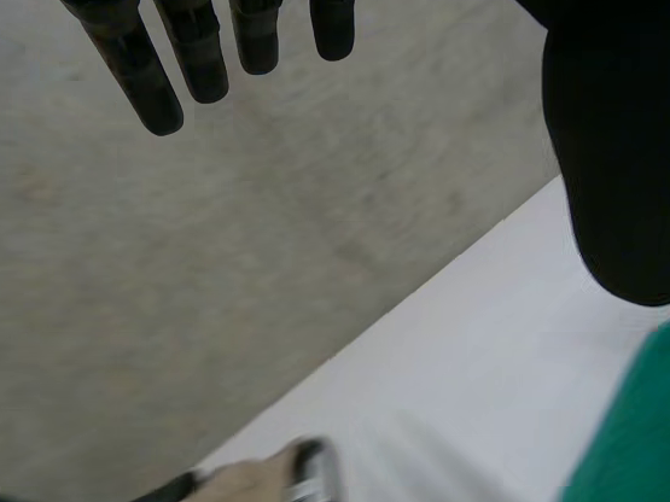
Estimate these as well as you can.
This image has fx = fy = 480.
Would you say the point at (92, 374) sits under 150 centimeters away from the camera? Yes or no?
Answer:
Yes.
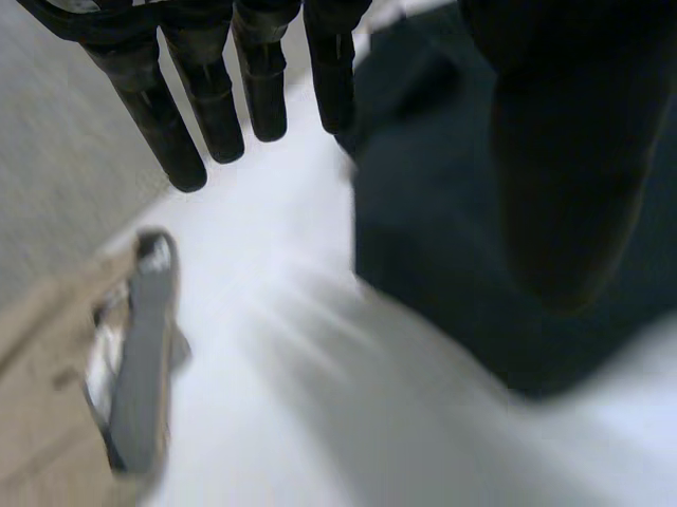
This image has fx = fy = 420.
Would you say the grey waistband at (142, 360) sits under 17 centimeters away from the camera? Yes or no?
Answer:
No.
